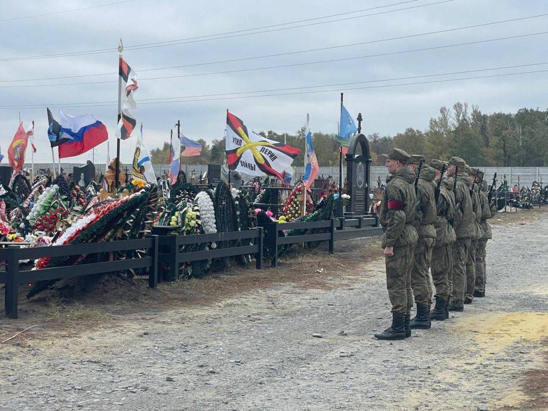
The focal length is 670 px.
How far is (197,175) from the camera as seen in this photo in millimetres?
54344

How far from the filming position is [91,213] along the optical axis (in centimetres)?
909

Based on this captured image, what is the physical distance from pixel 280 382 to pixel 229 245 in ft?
22.3

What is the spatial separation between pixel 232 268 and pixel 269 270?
81 cm

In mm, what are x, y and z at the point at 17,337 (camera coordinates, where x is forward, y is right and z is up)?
(7027, -2685, -1379)

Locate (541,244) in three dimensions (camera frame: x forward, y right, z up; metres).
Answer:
(21.03, 8.36, -1.21)

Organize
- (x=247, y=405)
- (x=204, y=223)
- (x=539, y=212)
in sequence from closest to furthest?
(x=247, y=405)
(x=204, y=223)
(x=539, y=212)

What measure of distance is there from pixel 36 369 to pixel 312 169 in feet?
36.8

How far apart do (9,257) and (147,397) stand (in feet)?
10.9

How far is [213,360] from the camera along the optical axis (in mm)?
6566

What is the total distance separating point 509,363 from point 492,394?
113cm

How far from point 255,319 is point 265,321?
0.17 metres

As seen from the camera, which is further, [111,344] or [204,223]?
[204,223]

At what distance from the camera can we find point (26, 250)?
791 cm

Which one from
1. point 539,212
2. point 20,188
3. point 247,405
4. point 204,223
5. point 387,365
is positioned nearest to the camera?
point 247,405

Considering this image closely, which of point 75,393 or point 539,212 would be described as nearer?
point 75,393

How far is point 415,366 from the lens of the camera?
6422 millimetres

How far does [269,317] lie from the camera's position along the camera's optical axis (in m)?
8.91

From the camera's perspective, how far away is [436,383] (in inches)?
230

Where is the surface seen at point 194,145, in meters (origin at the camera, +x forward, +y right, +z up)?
(34.84, -4.11, 3.11)

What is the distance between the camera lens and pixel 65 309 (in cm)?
839

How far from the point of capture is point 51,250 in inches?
323

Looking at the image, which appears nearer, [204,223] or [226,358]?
[226,358]
